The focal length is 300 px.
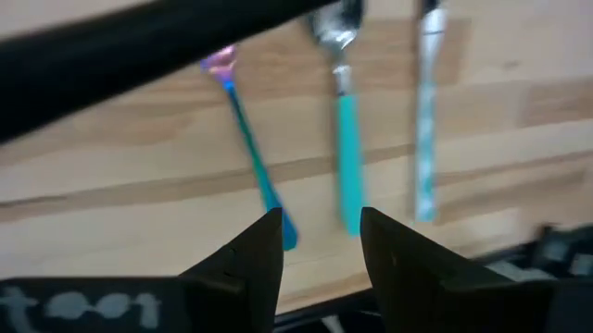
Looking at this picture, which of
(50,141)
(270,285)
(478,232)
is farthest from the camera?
(478,232)

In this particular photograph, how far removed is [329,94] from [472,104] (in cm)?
12.7

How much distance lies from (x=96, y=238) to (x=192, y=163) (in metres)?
0.09

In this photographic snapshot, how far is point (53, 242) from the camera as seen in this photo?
0.21 metres

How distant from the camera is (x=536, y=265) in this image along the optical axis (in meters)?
0.37

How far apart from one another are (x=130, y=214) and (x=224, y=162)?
77mm

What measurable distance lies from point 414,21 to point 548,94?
0.16 metres

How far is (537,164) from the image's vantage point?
300mm

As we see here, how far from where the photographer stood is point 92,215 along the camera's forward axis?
0.21 meters

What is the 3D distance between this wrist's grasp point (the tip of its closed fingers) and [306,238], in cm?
15.6

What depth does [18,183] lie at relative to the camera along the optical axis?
18.8cm

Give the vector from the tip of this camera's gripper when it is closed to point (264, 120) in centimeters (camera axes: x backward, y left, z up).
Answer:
(-10.1, 3.4, 5.3)

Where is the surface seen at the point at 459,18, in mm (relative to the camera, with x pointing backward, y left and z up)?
(-215, -116, 109)

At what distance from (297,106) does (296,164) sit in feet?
0.14

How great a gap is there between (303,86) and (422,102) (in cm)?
9.5

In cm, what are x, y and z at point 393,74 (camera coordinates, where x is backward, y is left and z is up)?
(-21.9, -6.9, 7.0)

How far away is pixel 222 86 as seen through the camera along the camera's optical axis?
194mm

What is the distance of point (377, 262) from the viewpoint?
0.293 ft

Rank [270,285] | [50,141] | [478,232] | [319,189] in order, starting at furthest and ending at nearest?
[478,232]
[319,189]
[50,141]
[270,285]

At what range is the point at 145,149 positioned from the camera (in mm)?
199

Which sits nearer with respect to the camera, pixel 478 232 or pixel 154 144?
pixel 154 144

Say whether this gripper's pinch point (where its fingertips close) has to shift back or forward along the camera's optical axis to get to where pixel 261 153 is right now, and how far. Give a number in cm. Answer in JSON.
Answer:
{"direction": "forward", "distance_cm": 11.0}

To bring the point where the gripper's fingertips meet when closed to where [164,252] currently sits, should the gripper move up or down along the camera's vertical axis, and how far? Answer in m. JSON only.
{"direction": "down", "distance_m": 0.045}

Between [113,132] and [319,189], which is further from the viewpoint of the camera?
[319,189]

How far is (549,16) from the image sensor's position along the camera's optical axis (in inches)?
9.24

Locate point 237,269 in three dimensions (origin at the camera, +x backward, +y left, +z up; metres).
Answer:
(-0.063, 0.013, -0.021)
